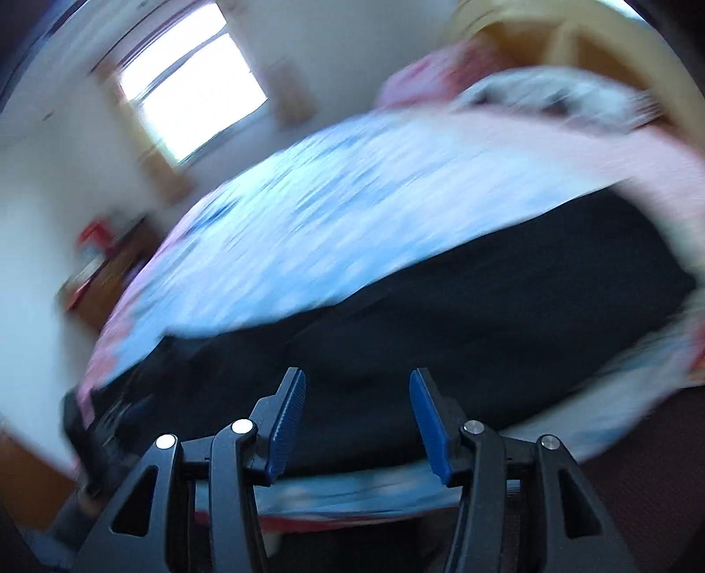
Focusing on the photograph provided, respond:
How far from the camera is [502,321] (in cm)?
16.1

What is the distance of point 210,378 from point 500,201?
0.40 m

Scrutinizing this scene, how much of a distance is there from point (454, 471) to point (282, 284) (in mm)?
328

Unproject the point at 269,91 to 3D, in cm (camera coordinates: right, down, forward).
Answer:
(-66.1, -164.2, 154.8)

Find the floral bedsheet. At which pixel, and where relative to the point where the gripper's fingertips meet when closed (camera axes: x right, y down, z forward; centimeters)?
(335, 212), offset (-3.5, -19.2, 31.5)

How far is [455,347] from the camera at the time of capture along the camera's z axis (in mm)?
173

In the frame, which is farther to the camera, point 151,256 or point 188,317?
point 151,256

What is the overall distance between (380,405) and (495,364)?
0.276ft

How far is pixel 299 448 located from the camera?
19.3 centimetres

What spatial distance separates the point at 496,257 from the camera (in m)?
0.20

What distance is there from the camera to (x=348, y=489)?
0.16m

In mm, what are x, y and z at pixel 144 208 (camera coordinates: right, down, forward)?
(-2148, -965, 2017)

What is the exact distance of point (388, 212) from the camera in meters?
0.36

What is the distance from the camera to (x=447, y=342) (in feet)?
0.59

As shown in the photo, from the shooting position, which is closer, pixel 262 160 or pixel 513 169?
pixel 513 169

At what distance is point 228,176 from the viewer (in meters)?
2.08

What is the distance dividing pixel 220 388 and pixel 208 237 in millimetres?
604
